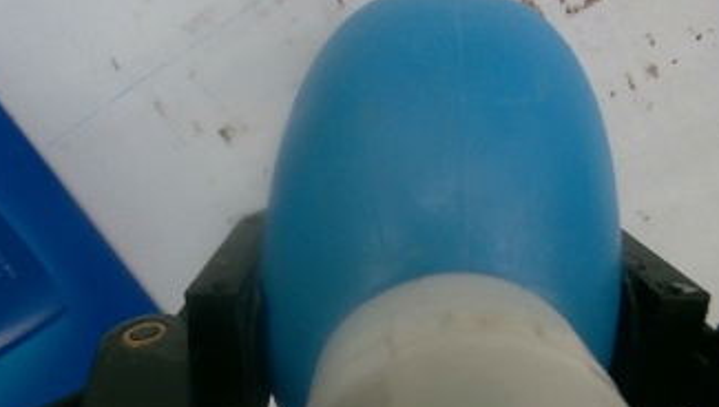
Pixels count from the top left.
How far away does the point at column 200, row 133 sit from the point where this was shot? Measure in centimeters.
22.8

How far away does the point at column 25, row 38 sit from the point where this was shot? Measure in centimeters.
22.0

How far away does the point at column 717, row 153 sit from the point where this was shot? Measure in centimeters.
21.8

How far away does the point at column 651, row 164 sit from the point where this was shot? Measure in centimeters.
22.1

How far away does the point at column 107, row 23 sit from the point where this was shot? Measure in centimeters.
21.6

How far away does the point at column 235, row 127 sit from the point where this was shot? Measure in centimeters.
22.6

